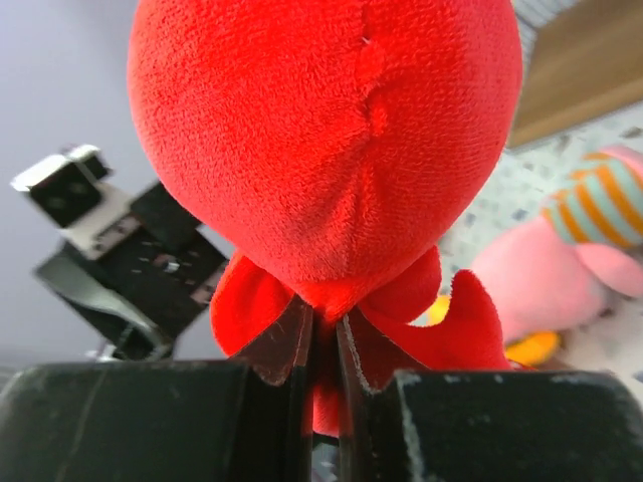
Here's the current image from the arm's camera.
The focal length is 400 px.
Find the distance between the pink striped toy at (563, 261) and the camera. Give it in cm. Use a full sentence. The estimated depth of the pink striped toy at (563, 261) from the camera is 31.4 centimeters.
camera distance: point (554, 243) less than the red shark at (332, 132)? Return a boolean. False
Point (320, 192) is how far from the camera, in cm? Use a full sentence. Seen from the camera, point (320, 192) lies at a depth of 9.0 centimeters.
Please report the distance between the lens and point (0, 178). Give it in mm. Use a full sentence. The z-distance from the camera to point (0, 178) is 627 millimeters.
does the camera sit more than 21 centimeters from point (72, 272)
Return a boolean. True
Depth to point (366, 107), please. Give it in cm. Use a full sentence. In camera coordinates, point (366, 107) has a depth of 8.2 centimeters.
